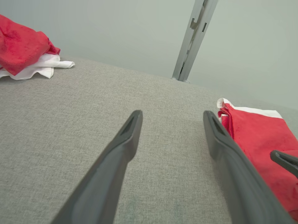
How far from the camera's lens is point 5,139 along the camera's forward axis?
0.631 feet

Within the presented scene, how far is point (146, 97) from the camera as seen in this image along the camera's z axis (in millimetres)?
303

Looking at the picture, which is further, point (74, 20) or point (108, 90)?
point (74, 20)

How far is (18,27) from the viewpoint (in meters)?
0.272

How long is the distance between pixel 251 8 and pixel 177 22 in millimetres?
294

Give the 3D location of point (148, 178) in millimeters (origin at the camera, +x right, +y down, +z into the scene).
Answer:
(0, 80, 183)

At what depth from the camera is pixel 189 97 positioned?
339 millimetres

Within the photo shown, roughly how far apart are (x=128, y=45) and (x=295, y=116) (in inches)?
25.41

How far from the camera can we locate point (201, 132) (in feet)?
0.833

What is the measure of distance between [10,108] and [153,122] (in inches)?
8.04

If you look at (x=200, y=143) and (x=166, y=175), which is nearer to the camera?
(x=166, y=175)

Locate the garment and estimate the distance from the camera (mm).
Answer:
(261,140), 184 mm

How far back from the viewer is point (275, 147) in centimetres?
18.7

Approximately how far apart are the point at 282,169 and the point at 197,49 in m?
0.577

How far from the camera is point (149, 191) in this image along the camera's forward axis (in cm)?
17.3

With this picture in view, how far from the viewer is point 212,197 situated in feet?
0.582

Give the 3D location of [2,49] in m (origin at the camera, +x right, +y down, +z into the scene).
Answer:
(-0.226, -0.097, 0.245)
